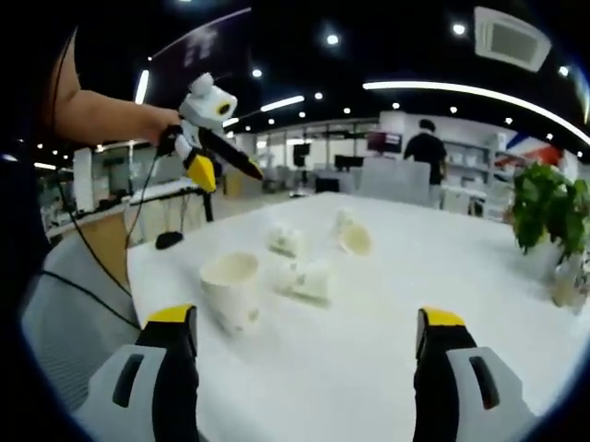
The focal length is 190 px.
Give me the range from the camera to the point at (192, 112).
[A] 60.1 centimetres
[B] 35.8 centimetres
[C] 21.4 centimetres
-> [C] 21.4 centimetres
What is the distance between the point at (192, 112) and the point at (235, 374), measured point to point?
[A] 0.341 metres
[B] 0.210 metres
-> [A] 0.341 metres
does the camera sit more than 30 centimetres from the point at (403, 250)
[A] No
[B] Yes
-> [B] Yes
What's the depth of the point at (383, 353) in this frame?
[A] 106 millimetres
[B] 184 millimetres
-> [B] 184 millimetres
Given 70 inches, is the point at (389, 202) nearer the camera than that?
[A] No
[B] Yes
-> [B] Yes
